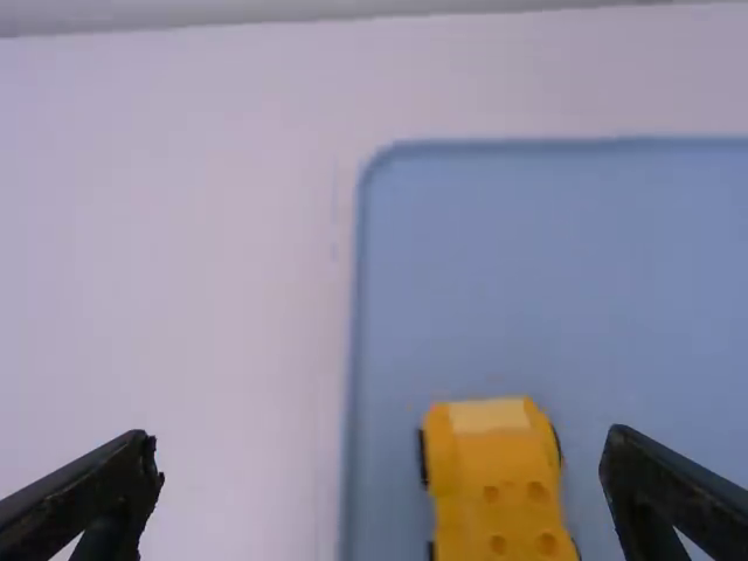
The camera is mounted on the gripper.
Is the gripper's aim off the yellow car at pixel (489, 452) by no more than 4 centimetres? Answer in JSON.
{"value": false}

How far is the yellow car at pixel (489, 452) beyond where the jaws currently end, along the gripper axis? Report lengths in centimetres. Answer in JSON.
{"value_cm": 6.4}

